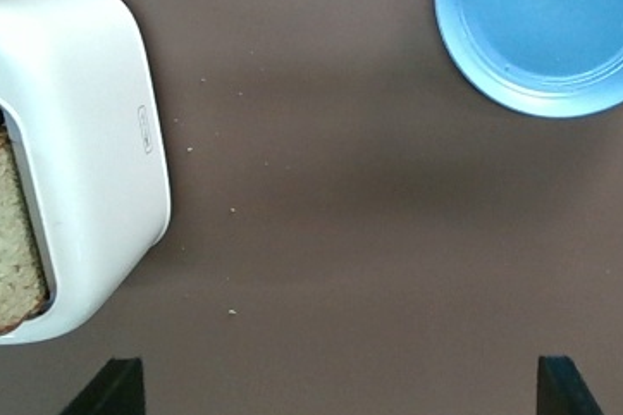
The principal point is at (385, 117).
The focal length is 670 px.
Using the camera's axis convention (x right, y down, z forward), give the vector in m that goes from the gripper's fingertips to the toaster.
-0.195, -0.098, 0.231
